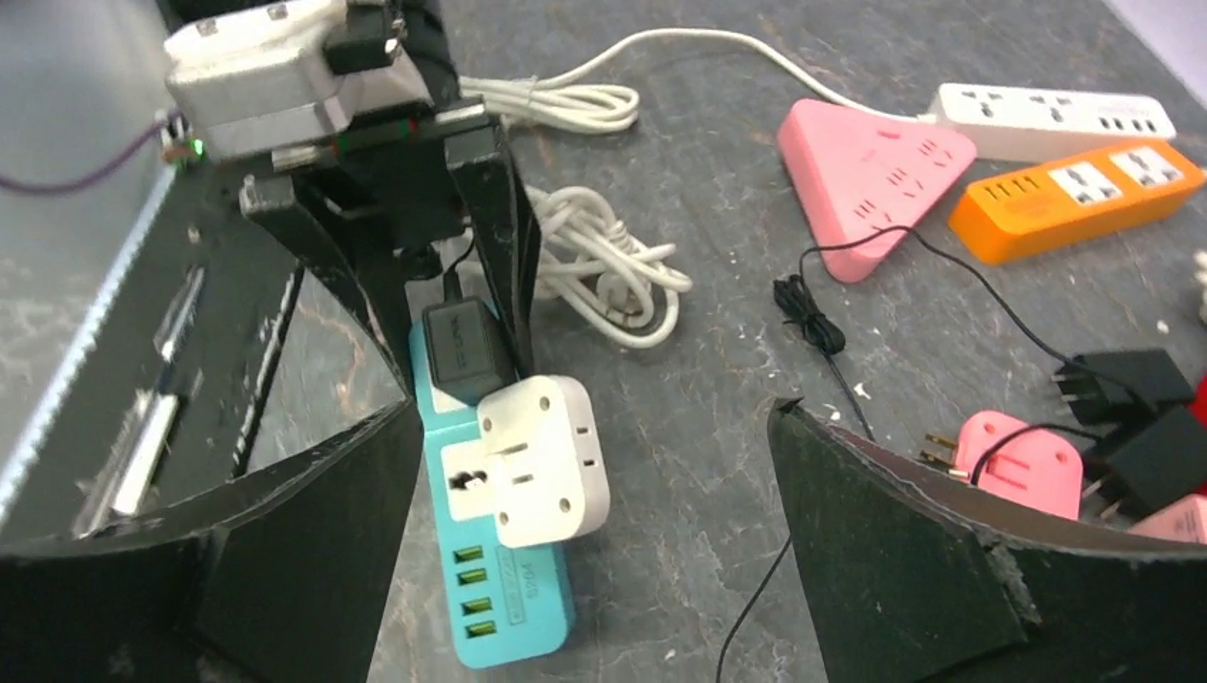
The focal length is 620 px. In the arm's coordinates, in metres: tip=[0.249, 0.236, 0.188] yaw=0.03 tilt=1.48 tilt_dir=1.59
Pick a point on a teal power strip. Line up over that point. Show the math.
Teal power strip: at (504, 584)
Going straight down, the gripper lands at: (591, 533)
Offset right in the picture ~ -0.035 m
Offset up in the picture ~ -0.010 m
Picture right, in the arm's axes = (cos(yaw), sin(yaw)) = (cos(0.03), sin(0.03)) = (1.000, 0.030)
Picture up, in the arm's axes = (-sin(yaw), cos(yaw)) = (-0.030, 1.000)
Move = offset right * picture right + offset up * picture up = -0.035 * (1.000, 0.030) + (-0.010) * (-0.030, 1.000) = (-0.035, -0.011) m
New position = tip + move = (0.249, 0.236) + (-0.035, -0.011) = (0.214, 0.225) m
Length of the move = sqrt((-0.035)**2 + (-0.011)**2) = 0.037 m
Already lined up (within 0.02 m)? 0.037 >= 0.02, so no
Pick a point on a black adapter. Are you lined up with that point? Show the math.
Black adapter: at (1103, 404)
Going straight down, the gripper lands at: (591, 533)
Offset right in the picture ~ 0.276 m
Offset up in the picture ~ 0.085 m
Picture right, in the arm's axes = (cos(yaw), sin(yaw)) = (cos(0.03), sin(0.03)) = (1.000, 0.030)
Picture up, in the arm's axes = (-sin(yaw), cos(yaw)) = (-0.030, 1.000)
Move = offset right * picture right + offset up * picture up = 0.276 * (1.000, 0.030) + 0.085 * (-0.030, 1.000) = (0.273, 0.093) m
New position = tip + move = (0.249, 0.236) + (0.273, 0.093) = (0.522, 0.329) m
Length of the move = sqrt(0.273**2 + 0.093**2) = 0.288 m
Lined up (within 0.02 m)? 0.288 >= 0.02, so no
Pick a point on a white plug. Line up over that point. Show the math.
White plug: at (547, 475)
Going straight down, the gripper lands at: (591, 533)
Offset right in the picture ~ -0.016 m
Offset up in the picture ~ 0.021 m
Picture right, in the arm's axes = (cos(yaw), sin(yaw)) = (cos(0.03), sin(0.03)) = (1.000, 0.030)
Picture up, in the arm's axes = (-sin(yaw), cos(yaw)) = (-0.030, 1.000)
Move = offset right * picture right + offset up * picture up = -0.016 * (1.000, 0.030) + 0.021 * (-0.030, 1.000) = (-0.017, 0.021) m
New position = tip + move = (0.249, 0.236) + (-0.017, 0.021) = (0.232, 0.257) m
Length of the move = sqrt((-0.017)**2 + 0.021**2) = 0.027 m
Already lined up (within 0.02 m)? 0.027 >= 0.02, so no
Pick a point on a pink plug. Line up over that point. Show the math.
Pink plug: at (1032, 470)
Going straight down, the gripper lands at: (591, 533)
Offset right in the picture ~ 0.228 m
Offset up in the picture ~ 0.050 m
Picture right, in the arm's axes = (cos(yaw), sin(yaw)) = (cos(0.03), sin(0.03)) = (1.000, 0.030)
Picture up, in the arm's axes = (-sin(yaw), cos(yaw)) = (-0.030, 1.000)
Move = offset right * picture right + offset up * picture up = 0.228 * (1.000, 0.030) + 0.050 * (-0.030, 1.000) = (0.227, 0.057) m
New position = tip + move = (0.249, 0.236) + (0.227, 0.057) = (0.476, 0.293) m
Length of the move = sqrt(0.227**2 + 0.057**2) = 0.234 m
Already lined up (within 0.02 m)? 0.234 >= 0.02, so no
